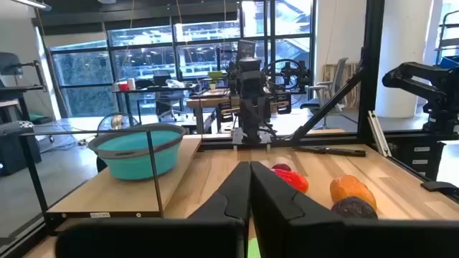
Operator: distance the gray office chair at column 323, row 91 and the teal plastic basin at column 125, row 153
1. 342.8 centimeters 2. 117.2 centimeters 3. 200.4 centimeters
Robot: 1
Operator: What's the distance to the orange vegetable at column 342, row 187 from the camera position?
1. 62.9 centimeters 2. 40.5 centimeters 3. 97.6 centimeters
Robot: 2
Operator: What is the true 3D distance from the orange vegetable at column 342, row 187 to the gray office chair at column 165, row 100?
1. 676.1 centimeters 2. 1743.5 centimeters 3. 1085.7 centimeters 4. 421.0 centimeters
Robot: 4
